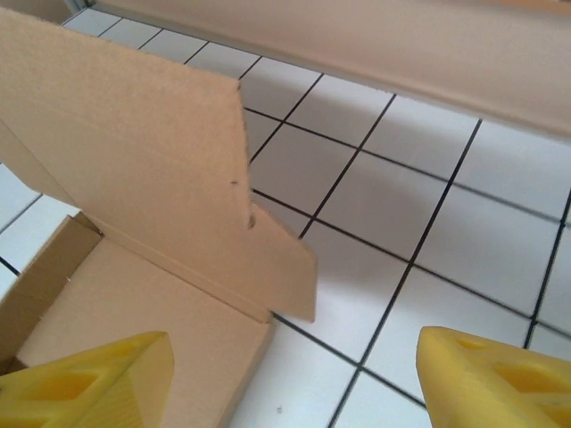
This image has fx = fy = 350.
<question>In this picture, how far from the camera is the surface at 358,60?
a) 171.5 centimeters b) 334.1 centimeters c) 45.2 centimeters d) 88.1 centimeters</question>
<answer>c</answer>
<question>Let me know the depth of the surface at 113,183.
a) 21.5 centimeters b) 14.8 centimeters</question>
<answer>a</answer>
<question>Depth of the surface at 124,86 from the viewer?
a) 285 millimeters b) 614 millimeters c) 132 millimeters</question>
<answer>c</answer>
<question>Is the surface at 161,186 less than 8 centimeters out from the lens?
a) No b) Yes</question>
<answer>a</answer>
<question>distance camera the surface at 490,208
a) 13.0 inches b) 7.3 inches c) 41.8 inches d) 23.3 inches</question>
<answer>a</answer>
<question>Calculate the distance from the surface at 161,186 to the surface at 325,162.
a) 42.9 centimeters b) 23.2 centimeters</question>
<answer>b</answer>
